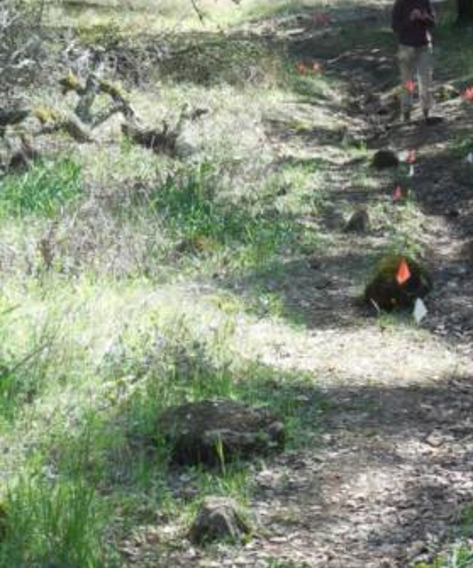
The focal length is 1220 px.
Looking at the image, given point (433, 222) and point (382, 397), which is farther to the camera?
point (433, 222)

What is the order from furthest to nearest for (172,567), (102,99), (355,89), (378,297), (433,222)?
(355,89) → (102,99) → (433,222) → (378,297) → (172,567)

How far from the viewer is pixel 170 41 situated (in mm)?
19772

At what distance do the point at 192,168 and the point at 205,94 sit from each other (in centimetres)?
512

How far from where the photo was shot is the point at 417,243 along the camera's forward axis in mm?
10708

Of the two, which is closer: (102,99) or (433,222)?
(433,222)

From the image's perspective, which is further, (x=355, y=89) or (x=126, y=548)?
(x=355, y=89)

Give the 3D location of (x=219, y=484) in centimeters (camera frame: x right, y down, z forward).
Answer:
(-7, 91, 570)

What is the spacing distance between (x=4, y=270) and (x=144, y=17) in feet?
60.1

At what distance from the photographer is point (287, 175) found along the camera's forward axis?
12817mm

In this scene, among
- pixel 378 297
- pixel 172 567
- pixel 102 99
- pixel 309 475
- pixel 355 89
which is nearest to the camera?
pixel 172 567

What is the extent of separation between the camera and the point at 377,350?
7949 millimetres

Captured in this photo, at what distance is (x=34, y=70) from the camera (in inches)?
583

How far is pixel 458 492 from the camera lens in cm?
564

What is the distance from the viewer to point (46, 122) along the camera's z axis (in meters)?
12.8

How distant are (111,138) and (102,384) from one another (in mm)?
7296

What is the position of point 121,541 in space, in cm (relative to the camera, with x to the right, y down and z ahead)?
(-46, 104, 509)

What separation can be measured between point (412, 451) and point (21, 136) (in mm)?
6702

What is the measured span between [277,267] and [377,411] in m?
3.06

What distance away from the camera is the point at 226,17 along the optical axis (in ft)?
97.2

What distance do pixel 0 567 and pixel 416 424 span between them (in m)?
2.79

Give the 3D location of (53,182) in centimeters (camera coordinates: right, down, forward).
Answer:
(-158, -88, 1065)

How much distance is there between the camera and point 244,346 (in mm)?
7600
